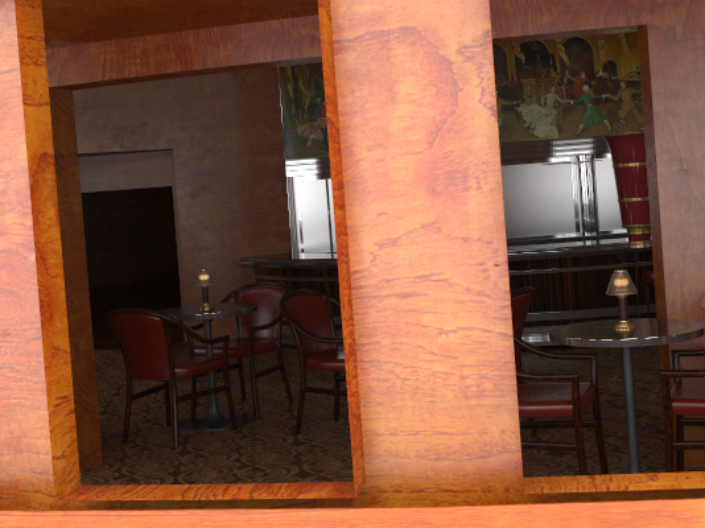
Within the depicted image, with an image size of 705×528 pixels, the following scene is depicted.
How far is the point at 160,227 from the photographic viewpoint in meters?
27.8

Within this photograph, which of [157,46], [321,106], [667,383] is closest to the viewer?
[667,383]

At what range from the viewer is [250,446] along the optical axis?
659 cm

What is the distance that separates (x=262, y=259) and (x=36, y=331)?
10490 mm

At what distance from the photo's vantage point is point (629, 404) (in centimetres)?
507

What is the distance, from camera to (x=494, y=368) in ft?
10.2

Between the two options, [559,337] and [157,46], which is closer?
[559,337]

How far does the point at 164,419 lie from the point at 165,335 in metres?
1.13

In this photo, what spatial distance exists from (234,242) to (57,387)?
11.2 metres

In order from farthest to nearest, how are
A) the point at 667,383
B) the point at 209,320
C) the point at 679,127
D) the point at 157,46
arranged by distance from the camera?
the point at 209,320 > the point at 157,46 > the point at 679,127 > the point at 667,383

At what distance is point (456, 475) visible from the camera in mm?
3146

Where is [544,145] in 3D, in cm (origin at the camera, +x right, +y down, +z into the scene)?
(243, -150, 1492)

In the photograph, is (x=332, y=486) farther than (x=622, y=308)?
No

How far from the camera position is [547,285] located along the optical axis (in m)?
12.1

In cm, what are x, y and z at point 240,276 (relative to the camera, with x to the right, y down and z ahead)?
(-138, 15, 1445)

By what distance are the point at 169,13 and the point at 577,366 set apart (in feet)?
22.3

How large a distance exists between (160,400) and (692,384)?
4276 millimetres

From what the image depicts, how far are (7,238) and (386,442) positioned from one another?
1234 mm

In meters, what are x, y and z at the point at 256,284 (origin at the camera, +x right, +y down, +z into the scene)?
(-0.65, 0.14, 7.98)

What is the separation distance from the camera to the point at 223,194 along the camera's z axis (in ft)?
47.1

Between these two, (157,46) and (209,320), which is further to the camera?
(209,320)

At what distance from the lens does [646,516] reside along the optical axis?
2876mm

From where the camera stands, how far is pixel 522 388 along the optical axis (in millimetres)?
5347
